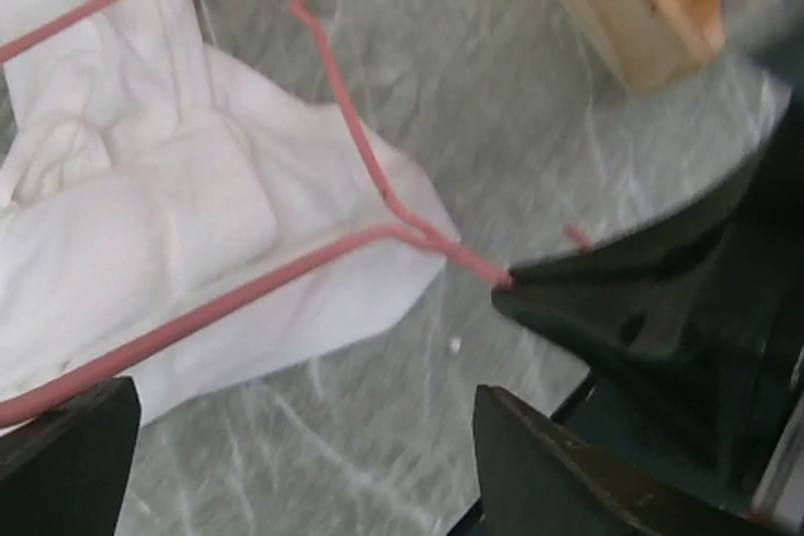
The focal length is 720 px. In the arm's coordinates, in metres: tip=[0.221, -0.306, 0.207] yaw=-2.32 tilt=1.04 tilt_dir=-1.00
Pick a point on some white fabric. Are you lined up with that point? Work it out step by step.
White fabric: pixel (164, 177)
Going straight down, the gripper lands at: (160, 391)
Error right in the picture: about -0.004 m
Error up in the picture: about 0.091 m
Picture right, in the arm's axes = (cos(yaw), sin(yaw)) = (cos(-2.32), sin(-2.32)) = (-0.681, -0.732)
Picture up, in the arm's axes = (-sin(yaw), cos(yaw)) = (0.732, -0.681)
Move = error right * picture right + error up * picture up = -0.004 * (-0.681, -0.732) + 0.091 * (0.732, -0.681) = (0.069, -0.059) m
New position = tip + move = (0.221, -0.306) + (0.069, -0.059) = (0.290, -0.365) m
Length of the move = sqrt(0.069^2 + (-0.059)^2) = 0.091 m
Lined up (within 0.02 m)? 0.091 >= 0.02, so no
